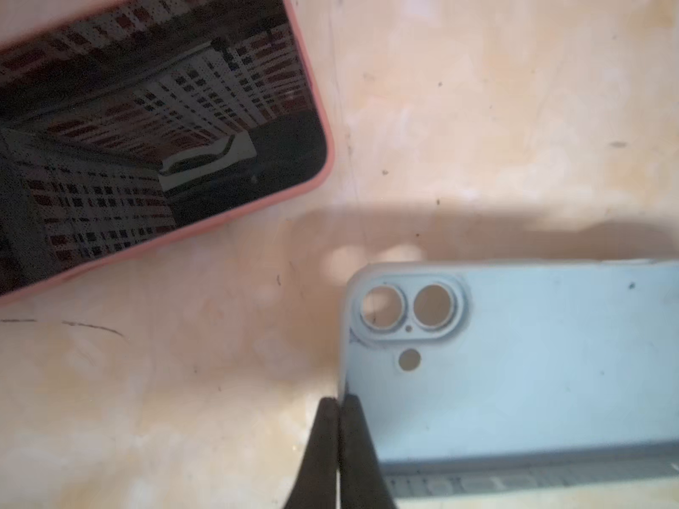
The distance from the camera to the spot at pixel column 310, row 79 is 9.5 centimetres.
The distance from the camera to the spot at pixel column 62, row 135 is 9.6 centimetres.
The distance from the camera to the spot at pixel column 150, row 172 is 9.8 centimetres.
